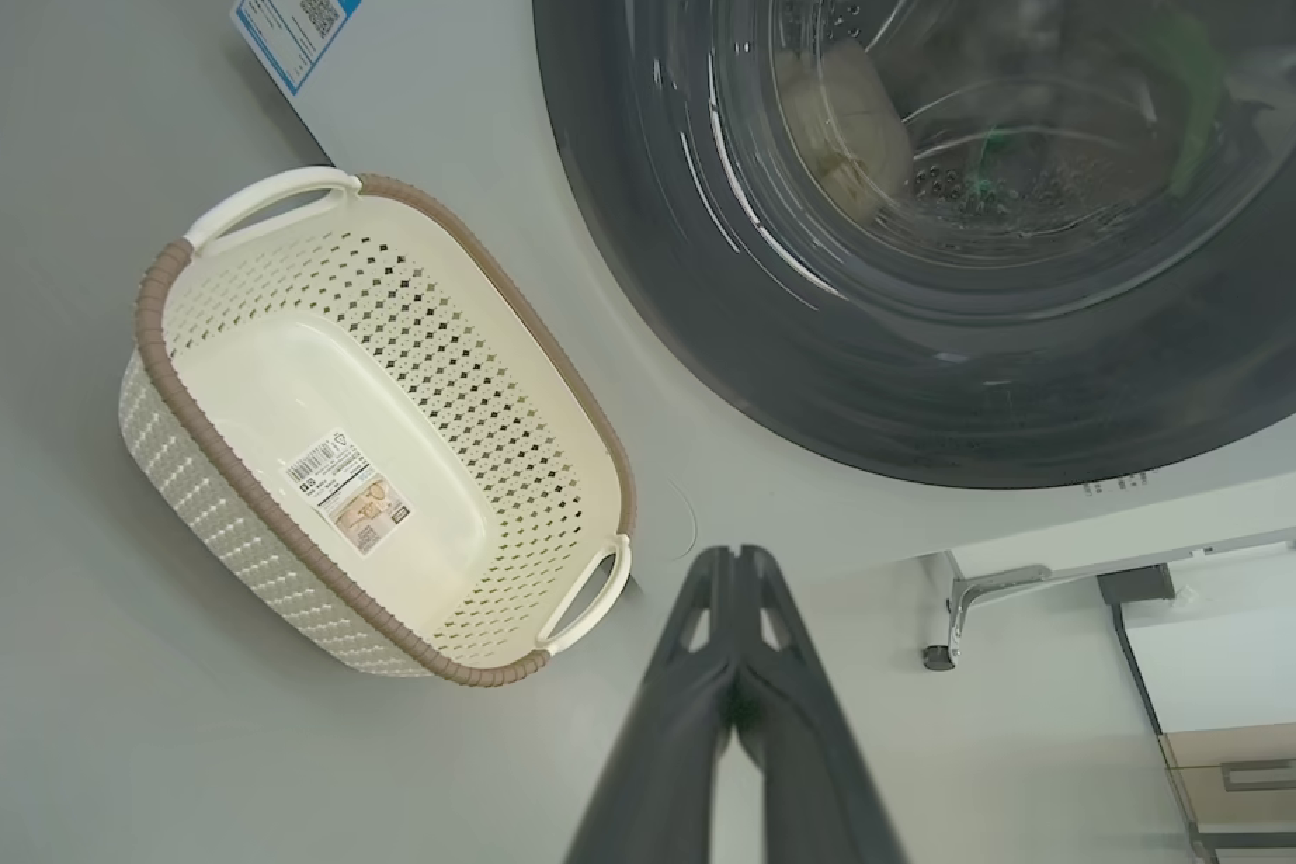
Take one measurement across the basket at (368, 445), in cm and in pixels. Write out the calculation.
Physical size: about 24.1 cm
Edges: (225, 564), (531, 312)
Size in the image = sqrt((531 - 225)^2 + (564 - 312)^2) = 396 px
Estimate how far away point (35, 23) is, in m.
0.41
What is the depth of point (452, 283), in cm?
47.7
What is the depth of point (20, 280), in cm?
37.7
